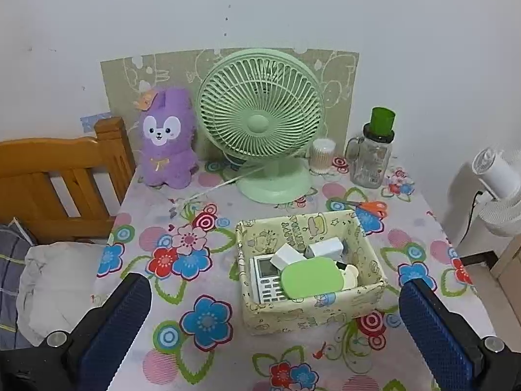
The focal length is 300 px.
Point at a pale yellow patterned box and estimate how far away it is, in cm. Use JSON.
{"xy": [313, 310], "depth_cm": 37.1}
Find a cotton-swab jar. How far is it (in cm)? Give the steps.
Position in the image: (322, 156)
Opposite edges: (318, 173), (324, 137)
Size in pixels = sqrt((324 - 318)**2 + (173 - 137)**2) = 36 px
Real size ~ 8.7 cm
Distance from the camera = focal length * real size / size in pixels = 300 * 8.7 / 36 = 72.5 cm
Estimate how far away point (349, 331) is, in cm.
41.9
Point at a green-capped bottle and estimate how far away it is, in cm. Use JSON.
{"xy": [375, 154], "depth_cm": 62.9}
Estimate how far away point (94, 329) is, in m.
0.071
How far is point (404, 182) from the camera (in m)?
0.712
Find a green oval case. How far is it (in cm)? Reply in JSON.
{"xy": [310, 277], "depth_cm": 43.2}
